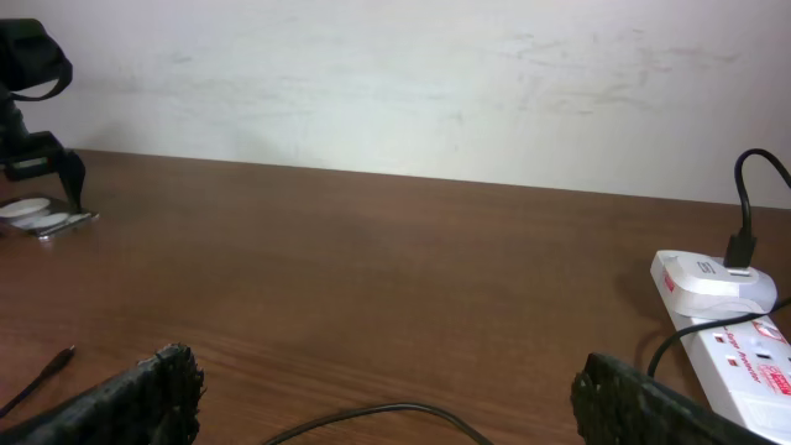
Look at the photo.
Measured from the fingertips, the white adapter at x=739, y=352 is 0.32 meters away.
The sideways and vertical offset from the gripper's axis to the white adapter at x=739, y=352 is 0.25 meters right and 0.13 meters down.
